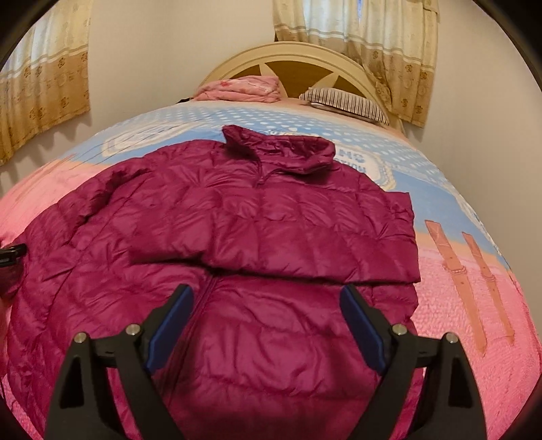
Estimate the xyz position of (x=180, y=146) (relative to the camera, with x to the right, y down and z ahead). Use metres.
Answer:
(-0.168, -0.167, 0.361)

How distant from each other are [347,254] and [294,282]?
60mm

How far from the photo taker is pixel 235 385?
0.106m

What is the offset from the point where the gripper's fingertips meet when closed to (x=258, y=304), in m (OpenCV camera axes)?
(-0.006, 0.020, 0.023)

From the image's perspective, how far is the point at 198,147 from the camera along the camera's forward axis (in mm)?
362

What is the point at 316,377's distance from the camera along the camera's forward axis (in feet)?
0.368

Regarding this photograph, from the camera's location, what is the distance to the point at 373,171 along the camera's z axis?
448 mm

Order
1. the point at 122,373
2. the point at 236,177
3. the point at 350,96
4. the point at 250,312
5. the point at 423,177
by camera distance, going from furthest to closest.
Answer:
the point at 350,96 → the point at 423,177 → the point at 236,177 → the point at 250,312 → the point at 122,373

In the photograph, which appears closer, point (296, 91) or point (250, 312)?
point (250, 312)

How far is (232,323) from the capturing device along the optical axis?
0.457 feet

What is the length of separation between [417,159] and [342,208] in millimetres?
732

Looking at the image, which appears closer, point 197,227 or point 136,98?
point 197,227

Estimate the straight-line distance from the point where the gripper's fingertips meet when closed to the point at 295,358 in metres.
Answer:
0.055

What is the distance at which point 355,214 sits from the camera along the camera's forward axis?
0.789ft

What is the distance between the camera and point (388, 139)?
2.643 ft

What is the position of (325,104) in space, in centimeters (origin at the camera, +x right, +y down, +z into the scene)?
(40.6, -86.1, 117.3)

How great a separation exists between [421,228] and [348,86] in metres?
1.563

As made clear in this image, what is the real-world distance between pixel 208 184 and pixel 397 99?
5.760 ft

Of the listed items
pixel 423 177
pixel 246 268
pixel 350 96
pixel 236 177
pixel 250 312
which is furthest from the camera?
pixel 350 96

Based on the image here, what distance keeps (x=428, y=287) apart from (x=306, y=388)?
0.660 feet

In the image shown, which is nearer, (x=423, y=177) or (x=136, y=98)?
(x=423, y=177)

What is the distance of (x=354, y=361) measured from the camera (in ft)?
0.388

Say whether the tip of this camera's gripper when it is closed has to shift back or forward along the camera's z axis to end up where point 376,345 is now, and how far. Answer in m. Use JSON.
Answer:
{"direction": "back", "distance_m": 0.065}

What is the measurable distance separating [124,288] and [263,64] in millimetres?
1892

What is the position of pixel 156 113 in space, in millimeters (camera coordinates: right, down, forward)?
(-583, -631, 870)

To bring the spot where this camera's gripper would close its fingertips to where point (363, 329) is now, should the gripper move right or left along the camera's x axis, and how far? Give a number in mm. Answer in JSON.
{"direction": "right", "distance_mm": 42}

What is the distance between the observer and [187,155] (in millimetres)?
336
